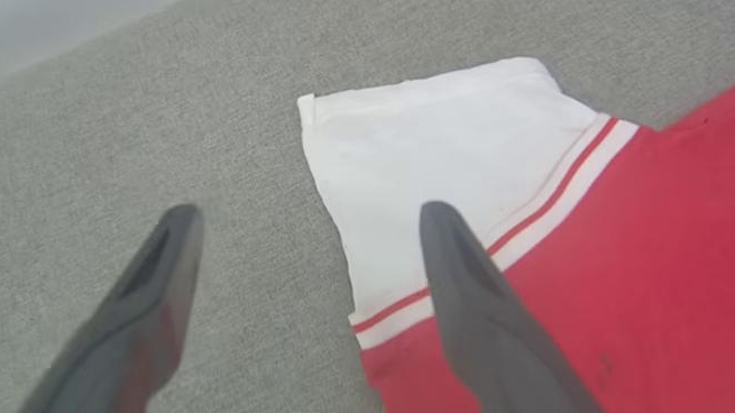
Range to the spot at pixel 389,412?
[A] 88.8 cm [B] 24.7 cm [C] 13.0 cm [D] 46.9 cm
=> B
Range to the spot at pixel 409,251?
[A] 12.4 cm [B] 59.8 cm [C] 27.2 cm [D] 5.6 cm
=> C
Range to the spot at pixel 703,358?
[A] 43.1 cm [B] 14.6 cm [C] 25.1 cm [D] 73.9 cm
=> C
